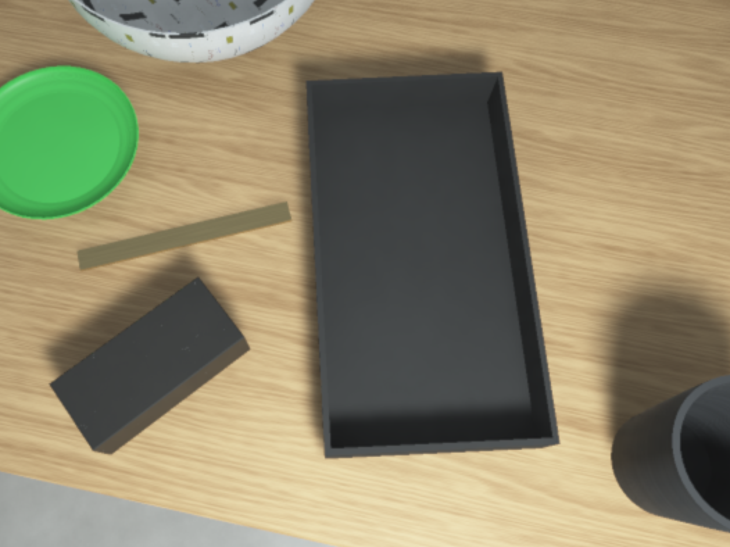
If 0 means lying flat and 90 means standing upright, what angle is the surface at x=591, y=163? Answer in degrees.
~0°
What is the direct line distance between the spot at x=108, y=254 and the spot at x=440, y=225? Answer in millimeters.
~260 millimeters
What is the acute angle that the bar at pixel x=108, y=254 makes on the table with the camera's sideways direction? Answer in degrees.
~15°
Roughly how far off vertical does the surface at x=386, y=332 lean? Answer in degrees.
~90°
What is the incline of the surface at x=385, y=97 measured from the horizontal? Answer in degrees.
~90°
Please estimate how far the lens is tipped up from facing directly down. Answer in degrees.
~18°
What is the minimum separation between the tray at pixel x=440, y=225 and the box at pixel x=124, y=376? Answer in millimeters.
~51 millimeters
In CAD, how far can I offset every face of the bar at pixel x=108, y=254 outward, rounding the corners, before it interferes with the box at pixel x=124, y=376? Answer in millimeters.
~42 millimeters
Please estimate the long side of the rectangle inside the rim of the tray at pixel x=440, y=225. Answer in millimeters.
~276 millimeters
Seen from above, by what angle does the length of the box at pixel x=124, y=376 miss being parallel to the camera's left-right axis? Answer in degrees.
~39°
